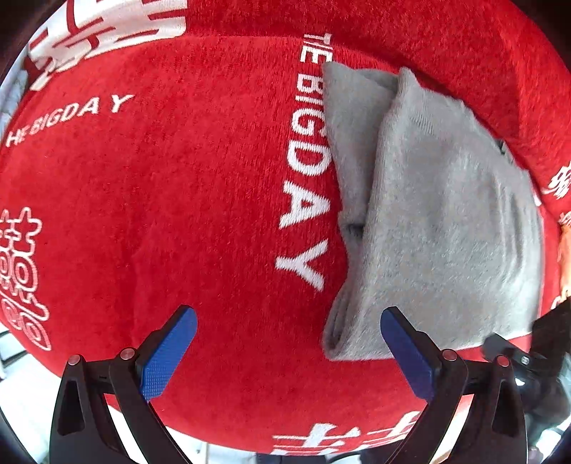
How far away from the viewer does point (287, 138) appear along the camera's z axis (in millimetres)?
157

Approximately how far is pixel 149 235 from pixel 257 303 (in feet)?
0.33

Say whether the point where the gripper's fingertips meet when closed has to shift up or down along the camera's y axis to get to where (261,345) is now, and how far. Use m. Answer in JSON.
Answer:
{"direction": "down", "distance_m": 0.039}

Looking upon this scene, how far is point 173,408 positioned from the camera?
0.481 ft

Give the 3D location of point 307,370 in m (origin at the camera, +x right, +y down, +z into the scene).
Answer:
(0.015, 0.097, 0.148)

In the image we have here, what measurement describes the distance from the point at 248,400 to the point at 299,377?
0.158 ft

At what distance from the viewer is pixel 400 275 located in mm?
138

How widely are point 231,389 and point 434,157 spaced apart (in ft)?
0.83

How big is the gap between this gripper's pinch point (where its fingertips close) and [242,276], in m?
0.04

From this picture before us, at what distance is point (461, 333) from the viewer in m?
0.13

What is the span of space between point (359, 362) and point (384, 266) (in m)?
0.08

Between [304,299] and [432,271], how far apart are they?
0.10 metres

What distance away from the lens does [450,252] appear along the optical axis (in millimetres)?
139

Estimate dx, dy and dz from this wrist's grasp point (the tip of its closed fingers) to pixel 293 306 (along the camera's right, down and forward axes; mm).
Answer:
(5, 9, 18)

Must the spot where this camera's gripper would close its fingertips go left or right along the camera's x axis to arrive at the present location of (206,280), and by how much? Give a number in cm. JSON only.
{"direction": "left", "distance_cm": 5.8}

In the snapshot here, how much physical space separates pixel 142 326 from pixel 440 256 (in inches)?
9.70

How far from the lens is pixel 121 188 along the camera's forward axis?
14.4 centimetres

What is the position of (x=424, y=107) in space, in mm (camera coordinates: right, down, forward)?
(128, -127, 146)

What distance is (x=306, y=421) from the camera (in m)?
0.15

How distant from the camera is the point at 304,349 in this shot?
5.82 inches

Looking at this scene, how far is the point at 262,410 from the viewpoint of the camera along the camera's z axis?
14.6cm

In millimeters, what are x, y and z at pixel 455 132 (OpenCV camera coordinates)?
(161, -106, 144)
